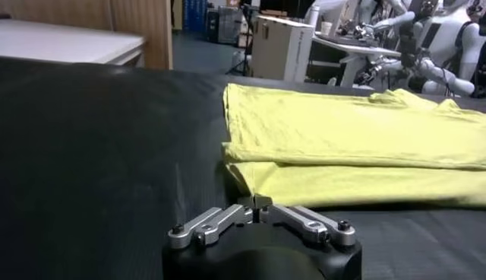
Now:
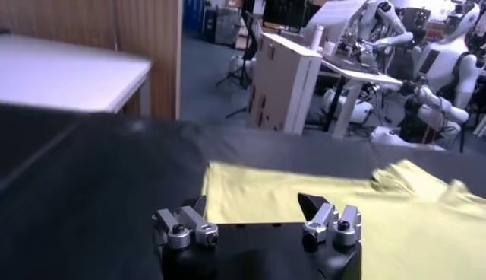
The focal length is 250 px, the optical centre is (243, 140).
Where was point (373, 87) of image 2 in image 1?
[375, 68]
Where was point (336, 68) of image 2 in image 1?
[332, 44]
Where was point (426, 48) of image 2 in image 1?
[427, 22]
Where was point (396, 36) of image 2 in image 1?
[397, 17]
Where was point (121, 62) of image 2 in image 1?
[115, 37]
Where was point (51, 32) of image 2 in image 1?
[50, 18]
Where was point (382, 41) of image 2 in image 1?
[383, 23]
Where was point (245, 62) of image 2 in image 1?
[247, 56]
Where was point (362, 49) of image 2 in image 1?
[363, 33]
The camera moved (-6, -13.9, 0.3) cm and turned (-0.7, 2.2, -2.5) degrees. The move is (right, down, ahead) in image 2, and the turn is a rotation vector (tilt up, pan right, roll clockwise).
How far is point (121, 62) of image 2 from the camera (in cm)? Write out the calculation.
Match in image 1: (115, 37)
Lens distortion: small
Corrected for the turn = (115, 37) rotated by (0.7, -2.2, 2.5) degrees = (107, 25)
Shift in y = 25 - 62 = -37 px
Pixels from centre = 25 - 140 = -115 px
Depth = (focal length * move down - pixels from centre * move ahead) / shift = (250 * (-13.9) - (-115) * 0.3) / (-37) = (-3475 - (-34.5)) / (-37) = -3440.5 / (-37) = 93.0 cm
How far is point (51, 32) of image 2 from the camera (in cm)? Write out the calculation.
Match in image 1: (50, 18)
Lens distortion: small
Corrected for the turn = (50, 18) rotated by (0.7, -2.2, 2.5) degrees = (39, 1)
Shift in y = 1 - 32 = -31 px
Pixels from centre = 1 - 140 = -139 px
Depth = (focal length * move down - pixels from centre * move ahead) / shift = (250 * (-13.9) - (-139) * 0.3) / (-31) = (-3475 - (-41.7)) / (-31) = -3433.3 / (-31) = 110.8 cm
